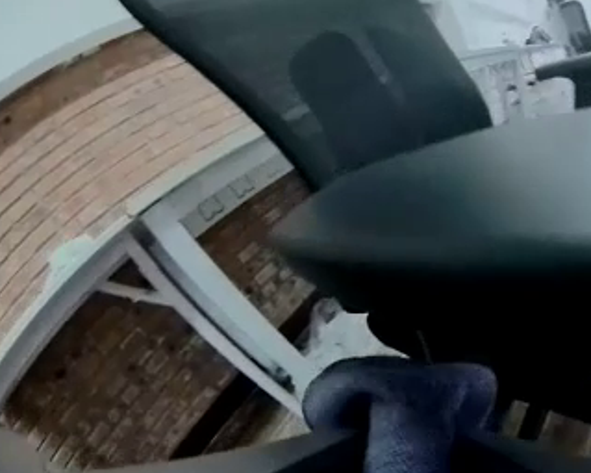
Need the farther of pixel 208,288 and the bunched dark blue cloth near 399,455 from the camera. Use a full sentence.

Seen from the camera, of pixel 208,288 and the bunched dark blue cloth near 399,455 the further one is pixel 208,288.

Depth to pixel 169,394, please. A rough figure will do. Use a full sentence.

Looking through the camera, pixel 169,394 is about 1008mm away.

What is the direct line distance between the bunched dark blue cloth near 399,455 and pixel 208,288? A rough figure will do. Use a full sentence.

Going straight from the bunched dark blue cloth near 399,455 to pixel 208,288 covers 572mm.

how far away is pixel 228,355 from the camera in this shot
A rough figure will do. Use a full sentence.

The camera sees pixel 228,355 at a depth of 685mm.

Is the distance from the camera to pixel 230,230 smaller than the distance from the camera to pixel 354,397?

no

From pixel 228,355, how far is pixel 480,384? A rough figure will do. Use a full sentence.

The estimated distance from pixel 480,384 to pixel 228,355 is 697mm.

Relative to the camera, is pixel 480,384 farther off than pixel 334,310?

no

